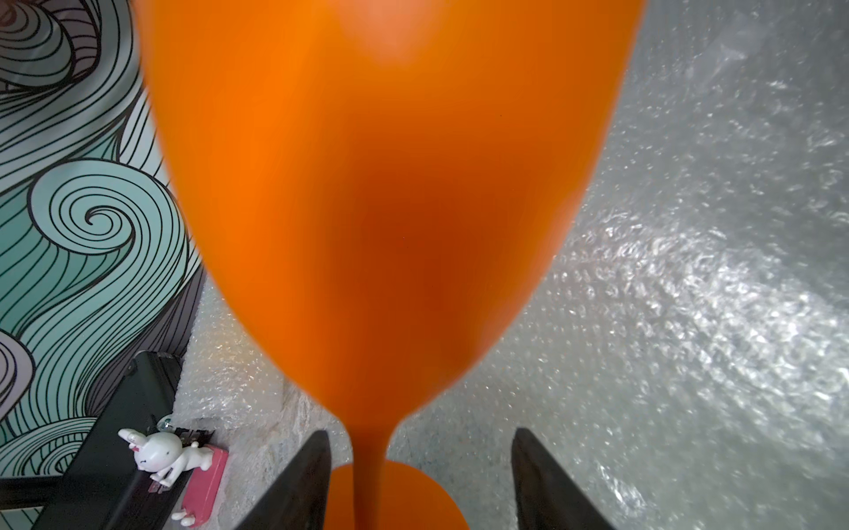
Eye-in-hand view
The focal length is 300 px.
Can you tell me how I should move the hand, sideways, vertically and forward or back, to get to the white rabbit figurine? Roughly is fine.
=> Left: 0.27m, down: 0.22m, forward: 0.13m.
